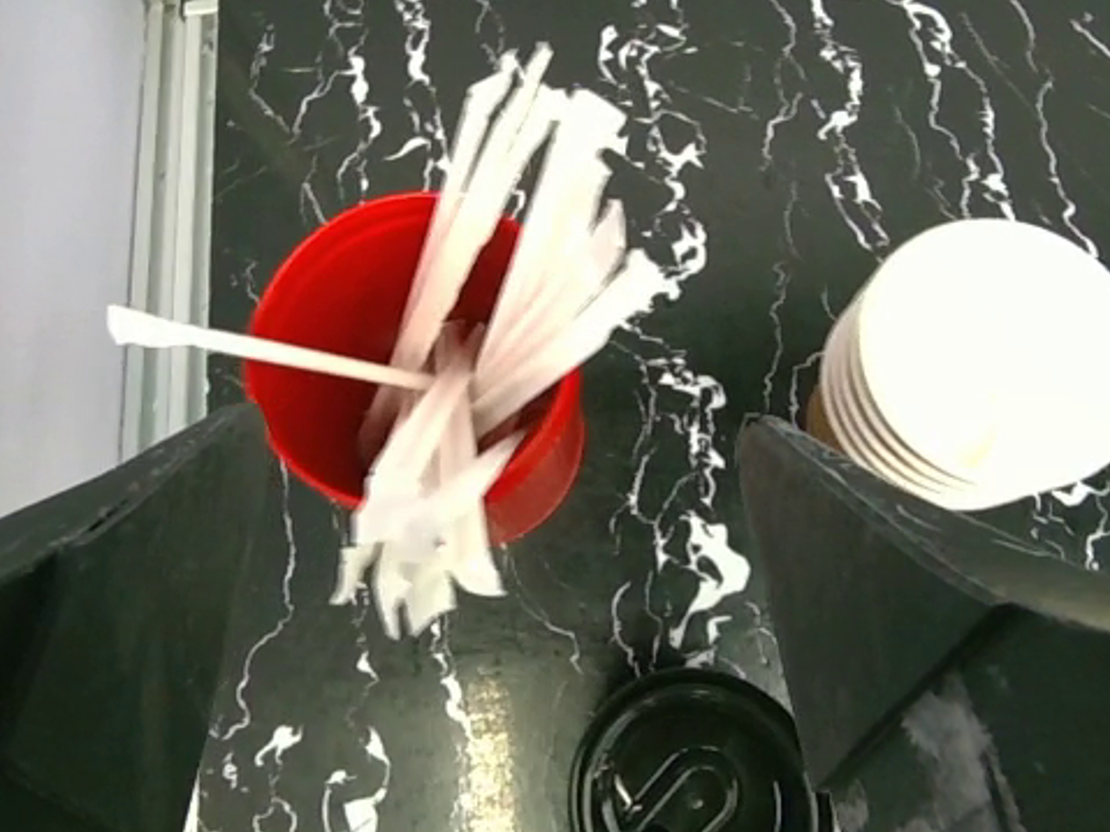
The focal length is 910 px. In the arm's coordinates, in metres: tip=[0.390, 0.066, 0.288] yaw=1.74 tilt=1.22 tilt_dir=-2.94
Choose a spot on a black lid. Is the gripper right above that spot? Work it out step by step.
Black lid: at (687, 775)
Going straight down, the gripper lands at: (566, 570)
Error right in the image ≈ 0.045 m
Error up in the image ≈ -0.076 m
Image right, in the arm's axes = (cos(yaw), sin(yaw)) = (cos(1.74), sin(1.74)) = (-0.168, 0.986)
Image up, in the arm's axes = (-sin(yaw), cos(yaw)) = (-0.986, -0.168)
Move = error right · image right + error up · image up = 0.045 · (-0.168, 0.986) + (-0.076) · (-0.986, -0.168) = (0.067, 0.057) m
New position = tip + move = (0.390, 0.066) + (0.067, 0.057) = (0.457, 0.123) m
Distance to move = √(0.067² + 0.057²) = 0.088 m
Lined up (within 0.02 m)? 0.088 ≥ 0.02, so no
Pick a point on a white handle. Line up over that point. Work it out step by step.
White handle: at (135, 327)
Going straight down, the gripper lands at: (566, 570)
Error right in the image ≈ -0.110 m
Error up in the image ≈ 0.048 m
Image right, in the arm's axes = (cos(yaw), sin(yaw)) = (cos(1.74), sin(1.74)) = (-0.168, 0.986)
Image up, in the arm's axes = (-sin(yaw), cos(yaw)) = (-0.986, -0.168)
Move = error right · image right + error up · image up = -0.110 · (-0.168, 0.986) + 0.048 · (-0.986, -0.168) = (-0.029, -0.117) m
New position = tip + move = (0.390, 0.066) + (-0.029, -0.117) = (0.361, -0.051) m
Distance to move = √((-0.029)² + (-0.117)²) = 0.121 m
Lined up already (within 0.02 m)? 0.121 ≥ 0.02, so no
